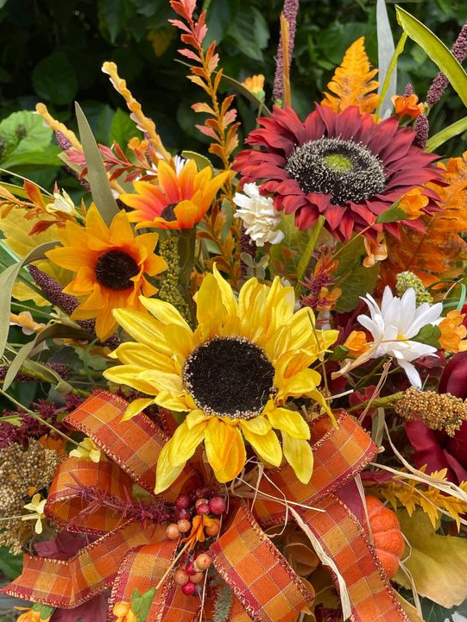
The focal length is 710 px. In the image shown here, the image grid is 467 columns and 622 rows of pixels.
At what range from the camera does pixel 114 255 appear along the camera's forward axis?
48 centimetres

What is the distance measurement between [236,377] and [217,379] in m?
0.01

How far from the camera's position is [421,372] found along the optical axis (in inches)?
21.4

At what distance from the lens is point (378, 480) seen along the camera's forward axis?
1.58ft

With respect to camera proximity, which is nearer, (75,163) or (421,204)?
(421,204)

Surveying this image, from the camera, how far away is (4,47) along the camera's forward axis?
3.69 ft

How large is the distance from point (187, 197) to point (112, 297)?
0.28ft

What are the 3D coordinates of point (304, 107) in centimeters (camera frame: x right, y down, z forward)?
(11, -31, 108)

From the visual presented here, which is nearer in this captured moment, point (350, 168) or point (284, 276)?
point (350, 168)

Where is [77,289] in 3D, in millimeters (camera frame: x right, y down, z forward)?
(-101, -14, 468)

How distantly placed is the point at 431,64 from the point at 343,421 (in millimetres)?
872

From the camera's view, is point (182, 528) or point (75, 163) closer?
point (182, 528)

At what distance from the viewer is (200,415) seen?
405 millimetres

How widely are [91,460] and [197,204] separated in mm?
188

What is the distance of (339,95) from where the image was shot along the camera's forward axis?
0.58 metres

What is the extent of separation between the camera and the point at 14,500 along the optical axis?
482 millimetres

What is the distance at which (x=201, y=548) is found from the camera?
477mm

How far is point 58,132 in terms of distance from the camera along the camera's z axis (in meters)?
0.58

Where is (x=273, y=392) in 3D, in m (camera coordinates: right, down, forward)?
(0.02, 0.05, 0.43)

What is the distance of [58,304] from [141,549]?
0.60 feet

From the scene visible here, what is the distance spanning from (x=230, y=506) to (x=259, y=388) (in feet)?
0.37
